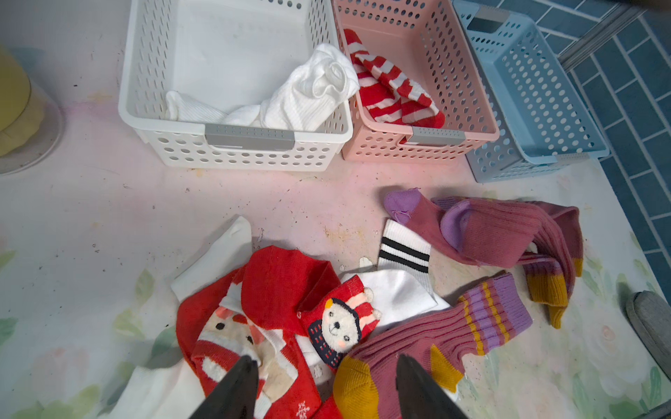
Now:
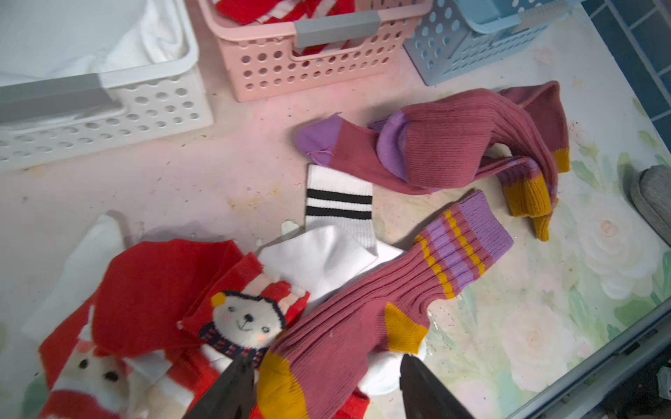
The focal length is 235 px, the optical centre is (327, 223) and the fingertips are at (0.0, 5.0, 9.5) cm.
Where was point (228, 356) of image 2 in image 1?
[317, 351]
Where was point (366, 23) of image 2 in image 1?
[457, 138]
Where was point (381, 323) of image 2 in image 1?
[427, 360]
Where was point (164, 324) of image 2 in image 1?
[287, 311]
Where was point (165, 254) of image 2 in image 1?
[289, 258]
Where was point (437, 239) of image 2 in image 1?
[475, 303]
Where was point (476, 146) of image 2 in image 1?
[523, 242]
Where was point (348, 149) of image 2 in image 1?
[422, 216]
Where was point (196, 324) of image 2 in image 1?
[311, 318]
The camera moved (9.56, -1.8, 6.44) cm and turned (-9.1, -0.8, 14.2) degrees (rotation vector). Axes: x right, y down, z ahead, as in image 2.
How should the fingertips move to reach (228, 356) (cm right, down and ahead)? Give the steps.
Match in image 1: (317, 351)
Lens distortion: small
With the camera's turn undone = (317, 351) rotated by (9.1, 0.8, -14.2) degrees = (346, 305)
Disparity in x = 346 − 228 = 118 px
Pixels from centre = 346 − 327 = 19 px
Depth = (focal length × move right − pixels from centre × move ahead) ÷ disparity = (235 × 9.56 − 19 × 6.44) ÷ 118 = (2246.6 − 122.36) ÷ 118 = 2124.24 ÷ 118 = 18.0 cm
Right of the camera ≈ -7.6 cm
Down from the camera ≈ 9.4 cm
From the fingertips = (right, down, depth) − fingertips = (-7.6, 9.4, 18.0) − (0.0, 5.0, 9.5) = (-7.6, 4.4, 8.5) cm
Is that point where the fingertips would close? no
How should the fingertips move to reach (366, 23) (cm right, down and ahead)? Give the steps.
Match in image 1: (457, 138)
Lens distortion: small
With the camera's turn undone = (457, 138) rotated by (9.1, 0.8, -14.2) degrees = (441, 59)
Disparity in x = 441 − 366 = 75 px
Pixels from centre = 441 − 327 = 114 px
Depth = (focal length × move right − pixels from centre × move ahead) ÷ disparity = (235 × 9.56 − 114 × 6.44) ÷ 75 = (2246.6 − 734.16) ÷ 75 = 1512.44 ÷ 75 = 20.2 cm
Right of the camera ≈ 3.3 cm
Down from the camera ≈ -16.2 cm
From the fingertips = (right, down, depth) − fingertips = (3.3, -16.2, 20.2) − (0.0, 5.0, 9.5) = (3.3, -21.2, 10.7) cm
Is that point where the fingertips would close? no
